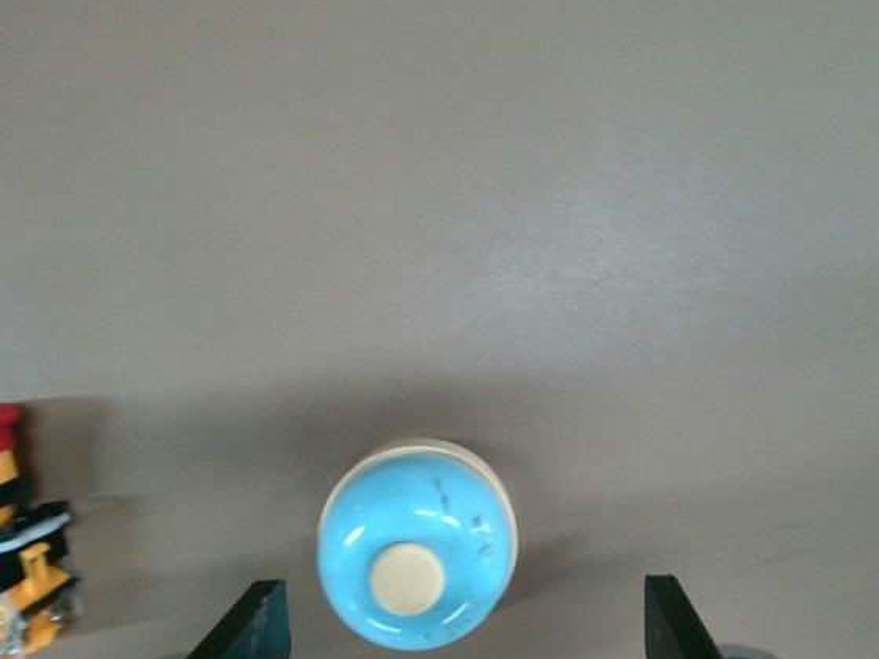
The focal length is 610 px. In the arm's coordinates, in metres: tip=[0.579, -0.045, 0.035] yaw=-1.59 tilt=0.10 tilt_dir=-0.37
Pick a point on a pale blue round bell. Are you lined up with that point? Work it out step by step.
Pale blue round bell: pixel (416, 531)
Going straight down, the gripper lands at: (466, 579)
Error right in the picture ≈ -0.014 m
Error up in the picture ≈ 0.015 m
Picture right, in the arm's axes = (cos(yaw), sin(yaw)) = (cos(-1.59), sin(-1.59)) = (-0.019, -1.000)
Picture up, in the arm's axes = (-sin(yaw), cos(yaw)) = (1.000, -0.019)
Move = error right · picture right + error up · picture up = -0.014 · (-0.019, -1.000) + 0.015 · (1.000, -0.019) = (0.015, 0.014) m
Goal = tip + move = (0.579, -0.045) + (0.015, 0.014) = (0.594, -0.031) m
Distance to move = √(0.015² + 0.014²) = 0.021 m
Lined up (within 0.02 m)? 0.021 ≥ 0.02, so no
